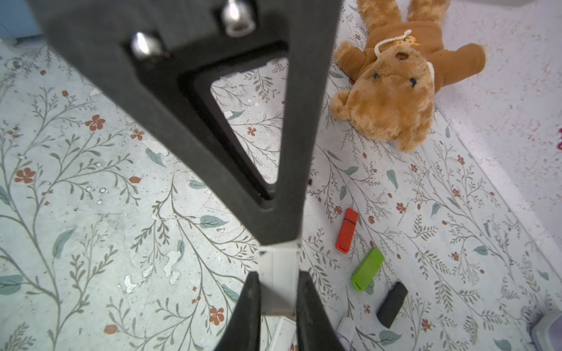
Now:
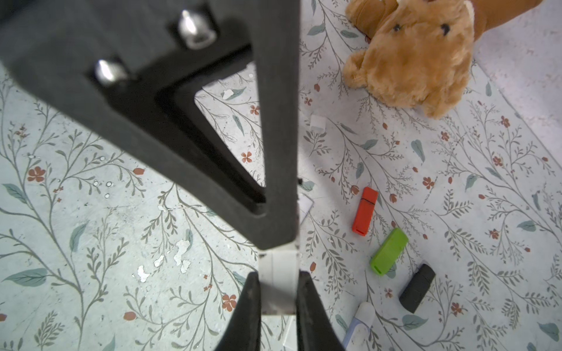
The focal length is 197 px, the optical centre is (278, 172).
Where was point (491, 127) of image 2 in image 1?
[450, 163]
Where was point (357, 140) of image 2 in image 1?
[341, 166]
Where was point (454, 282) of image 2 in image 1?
[423, 299]
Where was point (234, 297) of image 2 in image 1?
[222, 310]
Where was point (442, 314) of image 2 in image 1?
[413, 330]
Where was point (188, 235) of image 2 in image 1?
[180, 246]
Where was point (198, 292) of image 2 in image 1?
[185, 304]
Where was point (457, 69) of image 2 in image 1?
[423, 114]
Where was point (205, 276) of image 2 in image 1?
[194, 288]
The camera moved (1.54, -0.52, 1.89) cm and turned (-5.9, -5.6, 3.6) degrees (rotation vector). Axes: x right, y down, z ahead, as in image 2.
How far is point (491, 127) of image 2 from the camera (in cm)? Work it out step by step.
In image 1: (450, 163)
Lens distortion: small
Without the rotation = (450, 163) rotated by (5.9, 5.6, -3.6) degrees = (488, 128)
Shift in x = 488 - 491 = -3 px, too small to triangulate
Depth by eye: about 31.4 cm
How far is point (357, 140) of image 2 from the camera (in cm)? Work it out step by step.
In image 1: (341, 166)
Lens distortion: small
Without the rotation = (341, 166) rotated by (5.9, 5.6, -3.6) degrees = (363, 140)
Shift in x = 363 - 357 = 6 px, too small to triangulate
Depth by eye: about 27.0 cm
